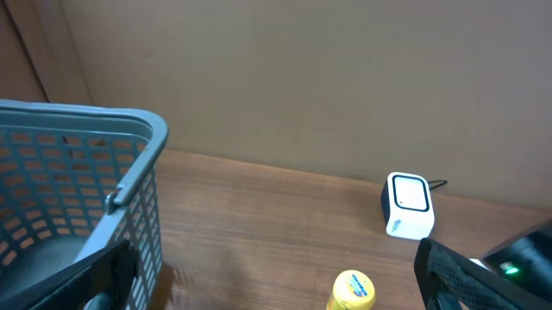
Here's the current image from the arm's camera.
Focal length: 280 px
1. What length does the white box-shaped scanner have?
Roughly 0.141 m
2. will need to grip the white box-shaped scanner, how wide is it
Roughly 0.097 m
3. Which is the more faraway one, the yellow container or the white box-shaped scanner?
The white box-shaped scanner
